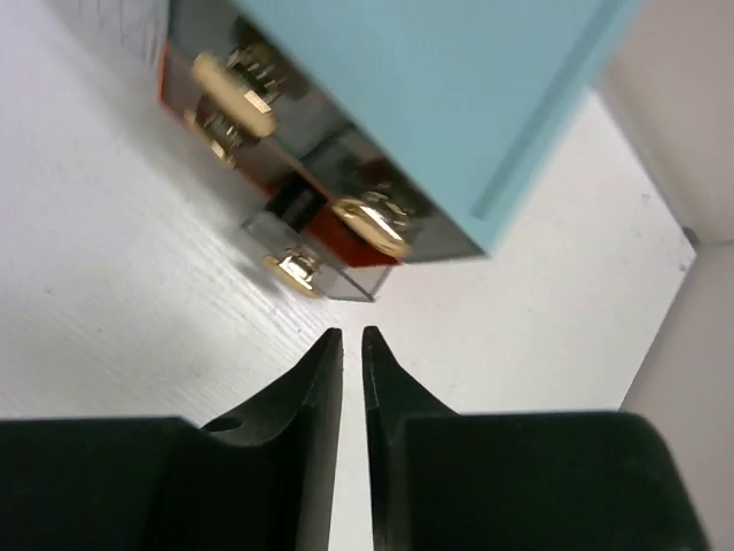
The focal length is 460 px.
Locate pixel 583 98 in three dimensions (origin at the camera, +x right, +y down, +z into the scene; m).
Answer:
(0.109, -0.092, 0.230)

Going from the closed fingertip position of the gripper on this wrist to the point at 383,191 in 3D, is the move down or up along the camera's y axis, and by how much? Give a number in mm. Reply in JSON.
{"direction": "up", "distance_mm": 58}

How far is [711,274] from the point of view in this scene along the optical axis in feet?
1.698

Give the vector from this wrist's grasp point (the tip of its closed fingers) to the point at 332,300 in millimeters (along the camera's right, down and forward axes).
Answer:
(-21, -4, 171)

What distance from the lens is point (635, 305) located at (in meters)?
0.482

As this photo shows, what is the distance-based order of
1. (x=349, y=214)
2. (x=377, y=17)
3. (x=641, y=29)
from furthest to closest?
(x=641, y=29) > (x=349, y=214) > (x=377, y=17)

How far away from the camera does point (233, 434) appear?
7.0cm

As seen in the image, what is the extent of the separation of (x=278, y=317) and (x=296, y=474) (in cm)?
22.3

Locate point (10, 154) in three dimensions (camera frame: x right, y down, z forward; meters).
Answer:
(-0.192, -0.067, 0.240)

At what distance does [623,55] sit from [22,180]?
0.515m

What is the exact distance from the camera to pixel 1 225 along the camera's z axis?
0.779 ft

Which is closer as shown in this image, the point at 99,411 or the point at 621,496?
the point at 621,496

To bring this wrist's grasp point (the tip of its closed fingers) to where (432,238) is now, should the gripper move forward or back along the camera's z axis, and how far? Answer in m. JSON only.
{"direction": "forward", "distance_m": 0.064}

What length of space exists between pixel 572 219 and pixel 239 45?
0.365 meters

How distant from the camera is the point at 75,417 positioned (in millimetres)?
258

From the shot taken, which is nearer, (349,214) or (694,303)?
(349,214)

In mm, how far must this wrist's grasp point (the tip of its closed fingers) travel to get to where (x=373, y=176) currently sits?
80

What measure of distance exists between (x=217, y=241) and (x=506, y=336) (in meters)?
0.253

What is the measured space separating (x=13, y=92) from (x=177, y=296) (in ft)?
0.453

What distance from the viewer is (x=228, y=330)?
0.290 m

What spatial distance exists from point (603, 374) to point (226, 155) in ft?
1.353

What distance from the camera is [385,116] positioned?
177mm

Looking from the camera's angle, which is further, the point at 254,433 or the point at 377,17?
the point at 377,17

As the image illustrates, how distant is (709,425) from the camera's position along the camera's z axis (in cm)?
40.6

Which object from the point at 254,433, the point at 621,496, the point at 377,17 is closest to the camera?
the point at 621,496

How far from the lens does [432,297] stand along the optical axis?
362 mm

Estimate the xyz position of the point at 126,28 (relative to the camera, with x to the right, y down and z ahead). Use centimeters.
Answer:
(-14.4, -14.8, 26.5)
